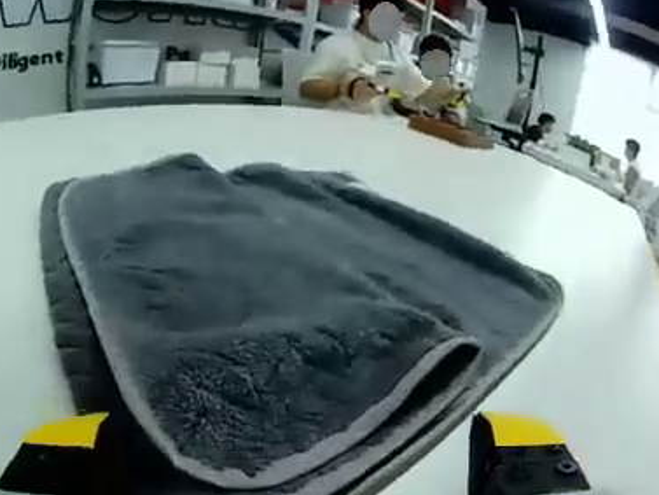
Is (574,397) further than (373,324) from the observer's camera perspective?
Yes

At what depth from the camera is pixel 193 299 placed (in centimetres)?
17.1

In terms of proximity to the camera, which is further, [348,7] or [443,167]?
[348,7]

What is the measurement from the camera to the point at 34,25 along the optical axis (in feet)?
4.721

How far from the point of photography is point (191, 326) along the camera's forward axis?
5.93 inches

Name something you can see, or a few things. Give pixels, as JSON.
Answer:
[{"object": "grey folded towel", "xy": [282, 308]}]

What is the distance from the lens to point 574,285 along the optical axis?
0.353m

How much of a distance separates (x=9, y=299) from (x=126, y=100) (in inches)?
98.80

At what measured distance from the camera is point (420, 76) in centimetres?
163.2

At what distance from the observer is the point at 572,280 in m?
0.363

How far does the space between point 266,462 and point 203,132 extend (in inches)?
25.51

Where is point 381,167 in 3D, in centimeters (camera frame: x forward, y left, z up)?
(61.8, -9.1, 13.6)

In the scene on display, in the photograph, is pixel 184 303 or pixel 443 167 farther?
pixel 443 167

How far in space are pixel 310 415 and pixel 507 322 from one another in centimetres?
18.4

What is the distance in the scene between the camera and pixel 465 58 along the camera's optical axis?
14.394ft

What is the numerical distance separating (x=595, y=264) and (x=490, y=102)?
5.991 metres

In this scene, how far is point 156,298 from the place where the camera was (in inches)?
6.51

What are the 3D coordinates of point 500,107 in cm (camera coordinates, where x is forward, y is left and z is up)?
(530.0, -284.9, 226.8)
